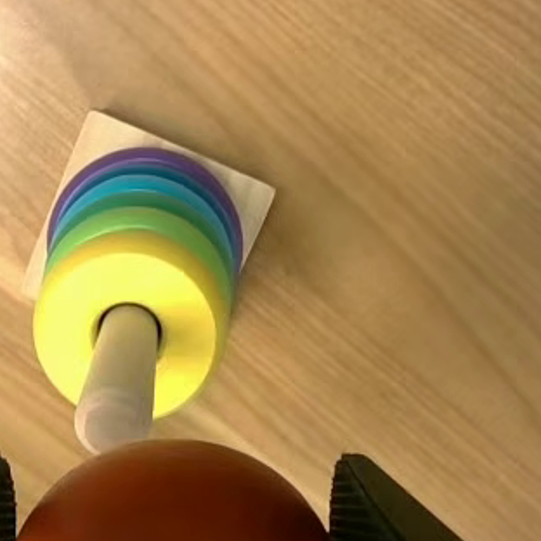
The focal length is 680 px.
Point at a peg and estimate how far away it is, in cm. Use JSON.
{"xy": [123, 384], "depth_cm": 12.8}
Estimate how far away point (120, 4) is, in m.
0.280
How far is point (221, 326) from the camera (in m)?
0.175
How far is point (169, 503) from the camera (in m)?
0.077
